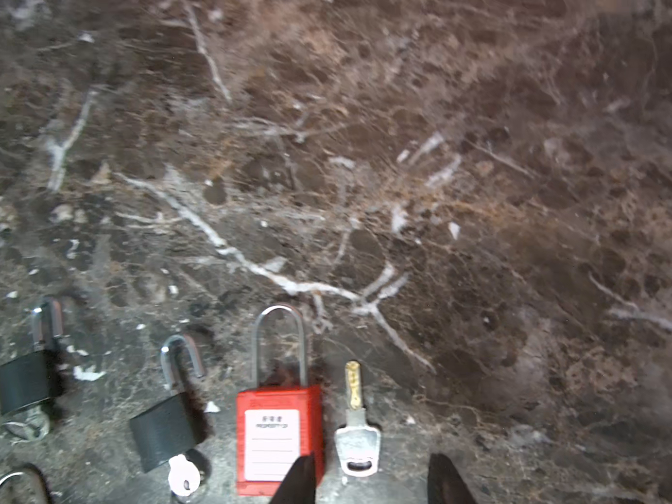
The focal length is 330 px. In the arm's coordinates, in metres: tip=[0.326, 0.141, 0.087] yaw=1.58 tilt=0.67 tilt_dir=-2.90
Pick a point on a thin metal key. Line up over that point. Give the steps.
Thin metal key: at (358, 438)
Where the gripper would land: (391, 415)
Error right in the image ≈ -0.017 m
Error up in the image ≈ -0.011 m
Image right, in the arm's axes = (cos(yaw), sin(yaw)) = (cos(1.58), sin(1.58)) = (-0.009, 1.000)
Image up, in the arm's axes = (-sin(yaw), cos(yaw)) = (-1.000, -0.009)
Move = error right · image right + error up · image up = -0.017 · (-0.009, 1.000) + (-0.011) · (-1.000, -0.009) = (0.011, -0.017) m
Goal = tip + move = (0.326, 0.141) + (0.011, -0.017) = (0.337, 0.124) m
Distance to move = √(0.011² + (-0.017)²) = 0.02025 m
Lined up before moving (within 0.02 m)? 0.02025 ≥ 0.02, so no
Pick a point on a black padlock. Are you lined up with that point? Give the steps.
Black padlock: at (166, 427)
Where the gripper would land: (391, 415)
Error right in the image ≈ -0.120 m
Error up in the image ≈ -0.007 m
Image right, in the arm's axes = (cos(yaw), sin(yaw)) = (cos(1.58), sin(1.58)) = (-0.009, 1.000)
Image up, in the arm's axes = (-sin(yaw), cos(yaw)) = (-1.000, -0.009)
Move = error right · image right + error up · image up = -0.120 · (-0.009, 1.000) + (-0.007) · (-1.000, -0.009) = (0.008, -0.120) m
Goal = tip + move = (0.326, 0.141) + (0.008, -0.120) = (0.334, 0.021) m
Distance to move = √(0.008² + (-0.120)²) = 0.120 m
Lined up (within 0.02 m)? 0.120 ≥ 0.02, so no
